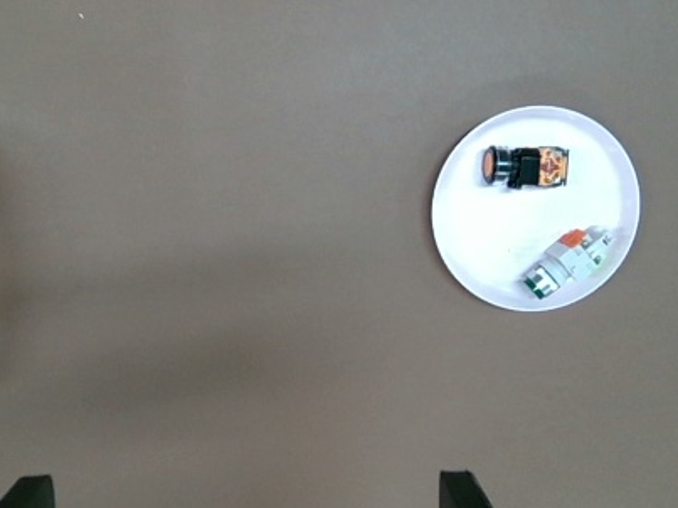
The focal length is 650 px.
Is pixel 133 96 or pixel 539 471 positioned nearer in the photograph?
pixel 133 96

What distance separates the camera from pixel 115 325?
24.28 inches

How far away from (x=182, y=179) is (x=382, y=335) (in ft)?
0.788

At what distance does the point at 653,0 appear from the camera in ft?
1.937

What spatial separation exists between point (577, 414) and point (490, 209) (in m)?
0.221

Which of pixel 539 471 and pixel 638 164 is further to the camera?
pixel 539 471

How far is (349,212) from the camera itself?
609mm

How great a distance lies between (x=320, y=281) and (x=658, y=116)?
0.341m

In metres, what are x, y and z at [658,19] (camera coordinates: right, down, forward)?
(0.282, -0.208, 0.593)

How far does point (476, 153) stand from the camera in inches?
23.60

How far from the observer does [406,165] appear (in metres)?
0.605

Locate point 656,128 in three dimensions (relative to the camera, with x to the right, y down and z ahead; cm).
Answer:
(28.6, -11.4, 60.8)

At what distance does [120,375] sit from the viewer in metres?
0.625

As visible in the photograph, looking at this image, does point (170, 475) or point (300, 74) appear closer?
point (300, 74)

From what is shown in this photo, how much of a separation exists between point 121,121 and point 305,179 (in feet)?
0.583

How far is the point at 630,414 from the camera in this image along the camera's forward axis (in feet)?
2.132

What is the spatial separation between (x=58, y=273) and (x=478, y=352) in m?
0.410

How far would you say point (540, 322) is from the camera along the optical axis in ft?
2.074

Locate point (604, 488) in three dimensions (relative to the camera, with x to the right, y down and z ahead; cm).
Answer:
(26.1, 23.2, 66.1)

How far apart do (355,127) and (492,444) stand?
335mm

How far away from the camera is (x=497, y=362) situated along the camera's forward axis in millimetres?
637
